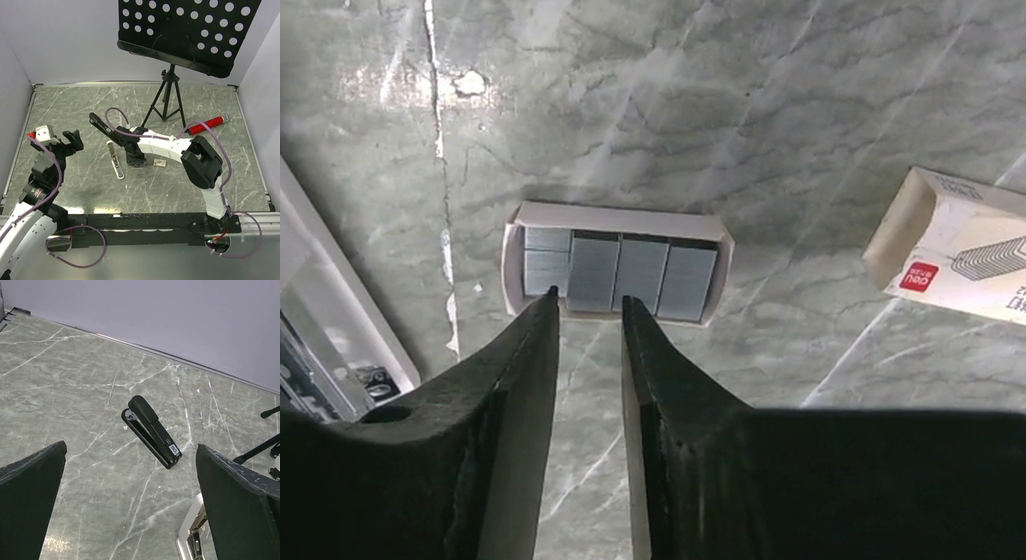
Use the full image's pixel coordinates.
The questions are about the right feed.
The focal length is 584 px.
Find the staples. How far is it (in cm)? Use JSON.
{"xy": [617, 275], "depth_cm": 15.6}
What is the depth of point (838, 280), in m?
0.174
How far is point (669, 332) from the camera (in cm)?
18.3
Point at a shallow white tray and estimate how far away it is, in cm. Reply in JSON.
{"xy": [616, 215], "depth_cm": 15.7}
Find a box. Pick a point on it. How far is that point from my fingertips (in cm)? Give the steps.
Where the fingertips would meet: pixel (587, 305), depth ≈ 14.9 cm
Box: pixel (987, 269), depth ≈ 15.3 cm
Ahead = object depth − fingertip depth = 15.3 − 14.9 = 0.4 cm
Right of the fingertips ≈ 10.6 cm
Down from the fingertips ≈ -0.9 cm
Distance = √(ahead² + right² + down²) = √(0.4² + 10.6² + (-0.9)²) = 10.6 cm
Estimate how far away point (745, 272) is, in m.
0.172
